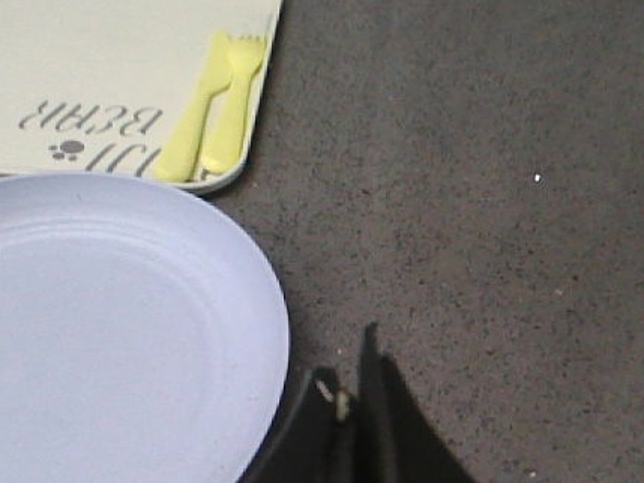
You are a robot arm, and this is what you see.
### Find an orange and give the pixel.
I can't spot any orange.

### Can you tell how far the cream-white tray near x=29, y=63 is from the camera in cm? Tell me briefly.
Its depth is about 50.8cm.

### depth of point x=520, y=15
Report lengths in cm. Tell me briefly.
That's 58.6cm.

